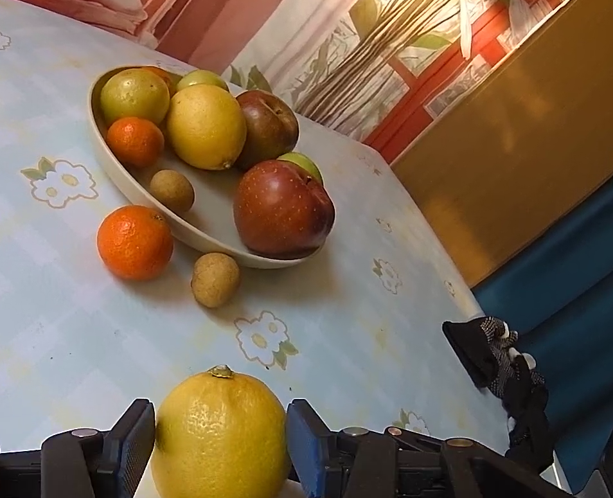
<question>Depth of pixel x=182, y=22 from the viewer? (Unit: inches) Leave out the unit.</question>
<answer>21.9</answer>
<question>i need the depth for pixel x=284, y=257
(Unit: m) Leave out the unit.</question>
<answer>0.311</answer>
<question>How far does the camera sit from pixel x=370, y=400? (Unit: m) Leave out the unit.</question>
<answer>0.310</answer>
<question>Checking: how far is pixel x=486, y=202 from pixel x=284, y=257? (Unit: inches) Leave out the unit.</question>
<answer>27.8</answer>
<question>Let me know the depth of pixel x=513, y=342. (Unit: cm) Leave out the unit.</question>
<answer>55.9</answer>
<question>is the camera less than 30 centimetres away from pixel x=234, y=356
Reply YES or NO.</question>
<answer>YES</answer>
